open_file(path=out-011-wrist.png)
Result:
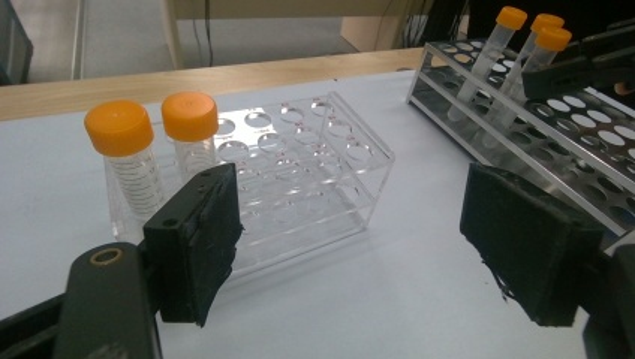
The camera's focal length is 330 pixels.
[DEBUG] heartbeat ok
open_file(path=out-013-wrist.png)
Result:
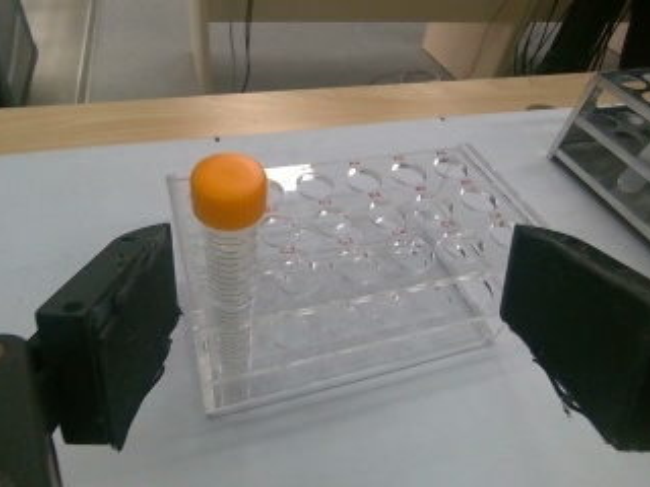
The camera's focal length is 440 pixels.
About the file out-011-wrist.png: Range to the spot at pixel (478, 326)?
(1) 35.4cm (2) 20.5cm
2
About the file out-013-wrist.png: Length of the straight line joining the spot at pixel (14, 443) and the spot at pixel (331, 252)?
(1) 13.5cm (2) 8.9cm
1
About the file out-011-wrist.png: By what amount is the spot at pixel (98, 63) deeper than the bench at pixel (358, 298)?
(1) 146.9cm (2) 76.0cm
1
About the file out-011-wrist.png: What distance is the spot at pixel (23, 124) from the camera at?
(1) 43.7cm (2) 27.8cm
2
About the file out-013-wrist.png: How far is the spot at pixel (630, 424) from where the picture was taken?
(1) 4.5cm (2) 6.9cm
2
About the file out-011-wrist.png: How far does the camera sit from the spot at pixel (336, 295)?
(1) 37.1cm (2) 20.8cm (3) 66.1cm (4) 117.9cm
2
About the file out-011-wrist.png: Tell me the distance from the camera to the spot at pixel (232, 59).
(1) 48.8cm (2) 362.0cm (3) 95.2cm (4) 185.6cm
4
